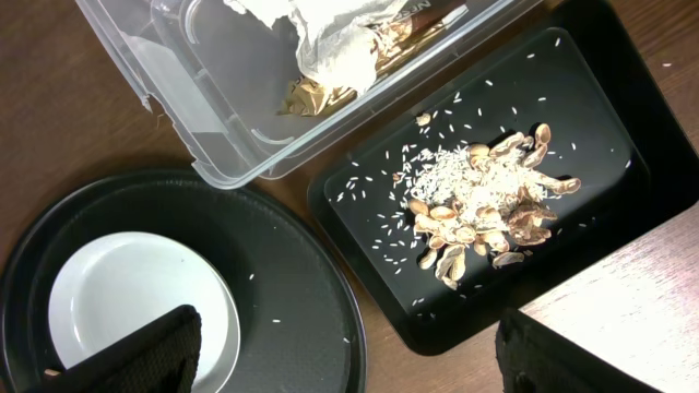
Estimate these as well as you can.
The approach-axis offset between the TCP and the plate at (x=134, y=274) is 20.6 centimeters.
The in-plane displacement between the gripper axis and the tray at (x=603, y=108) amounts to 22.0 centimeters to the right and 1.4 centimeters up.
Relative to my fingers, the plate at (x=134, y=274) is on my left.
